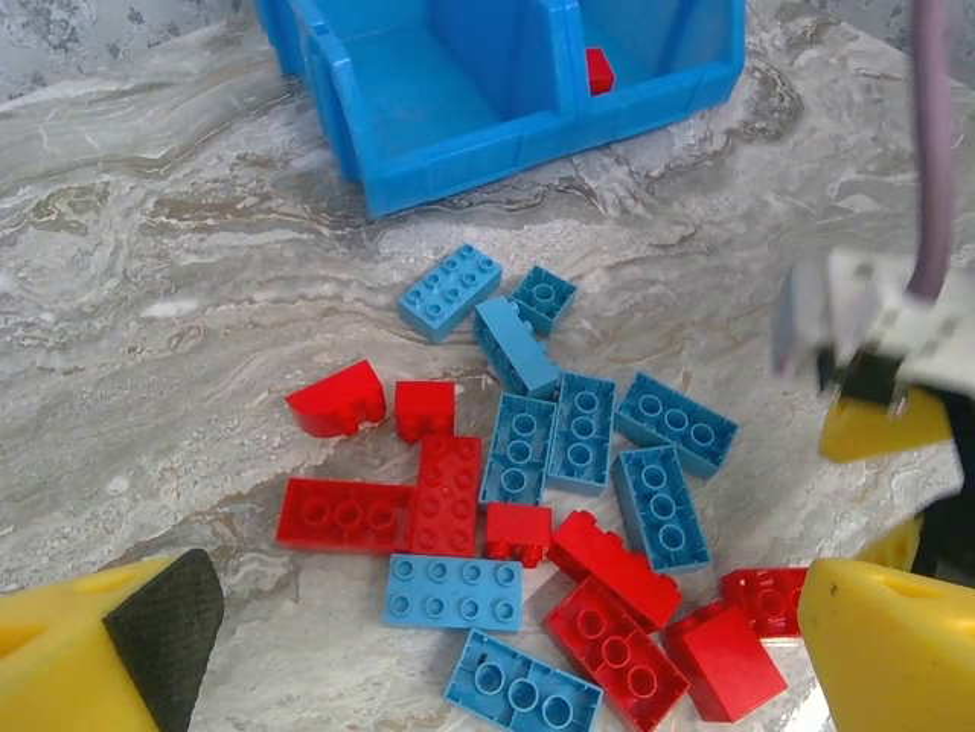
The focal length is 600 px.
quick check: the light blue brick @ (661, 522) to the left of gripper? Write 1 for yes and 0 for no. 0
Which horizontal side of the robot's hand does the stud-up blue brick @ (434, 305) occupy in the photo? Left
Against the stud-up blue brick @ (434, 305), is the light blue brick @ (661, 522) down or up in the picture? Down
